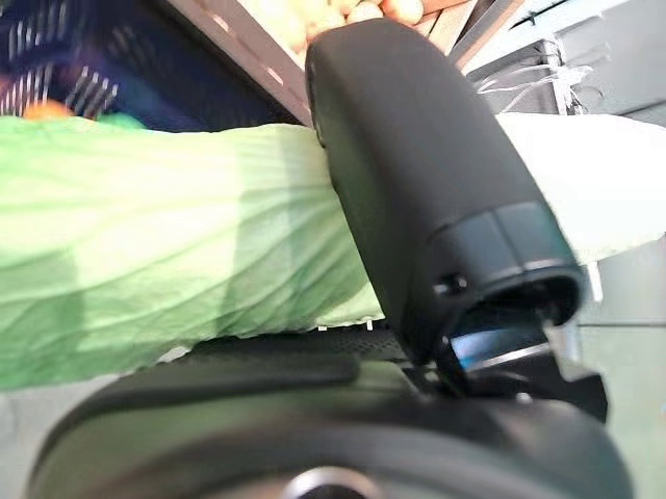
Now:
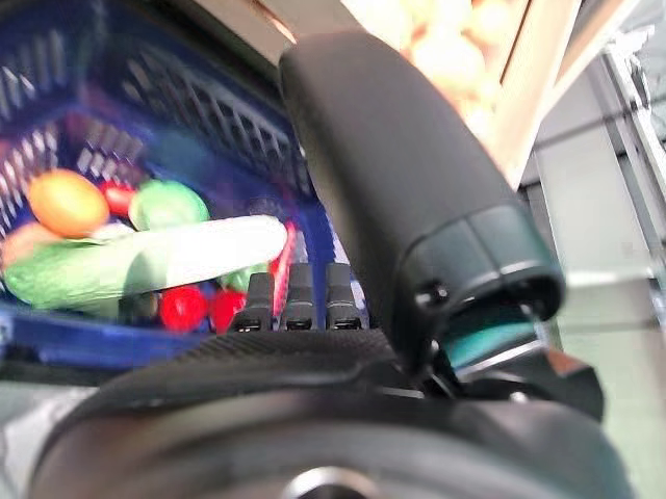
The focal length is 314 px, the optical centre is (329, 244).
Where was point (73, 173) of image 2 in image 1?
[59, 104]
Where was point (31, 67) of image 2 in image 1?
[42, 22]
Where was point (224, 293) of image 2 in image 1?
hidden
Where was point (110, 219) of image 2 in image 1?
hidden
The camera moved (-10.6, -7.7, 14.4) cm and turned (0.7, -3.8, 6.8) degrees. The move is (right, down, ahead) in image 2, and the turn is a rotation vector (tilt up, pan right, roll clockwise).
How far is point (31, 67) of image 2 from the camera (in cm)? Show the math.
Same point in image 1: (42, 22)
Lens distortion: too large to triangulate
Depth ≈ 25.7 cm
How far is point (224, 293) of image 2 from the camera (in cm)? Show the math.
Same point in image 1: hidden, so can't triangulate
Depth ≈ 49.8 cm
